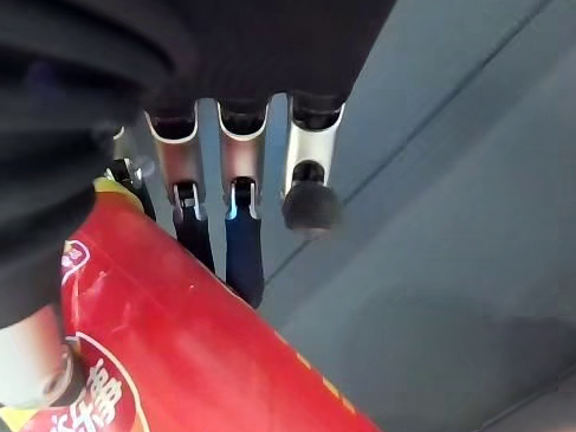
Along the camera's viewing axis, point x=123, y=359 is 0.092 m out.
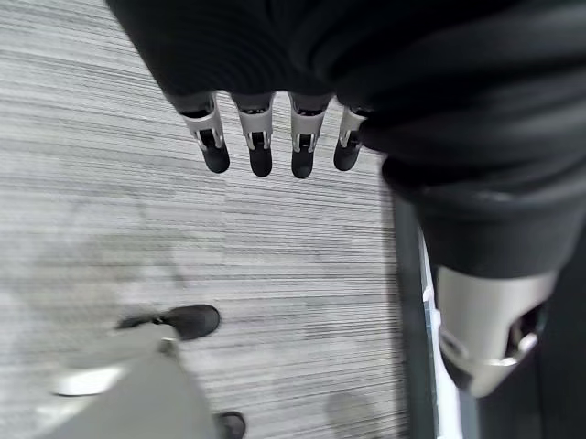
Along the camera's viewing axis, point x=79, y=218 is 0.548 m out.
